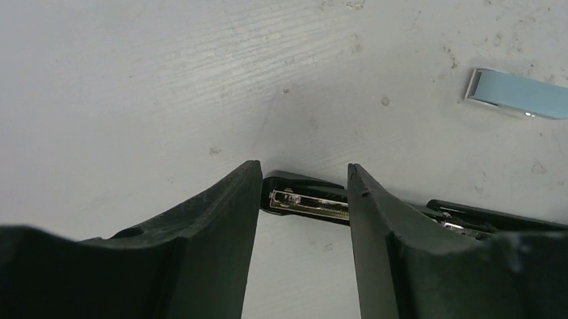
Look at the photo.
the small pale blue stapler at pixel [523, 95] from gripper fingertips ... 177 millimeters
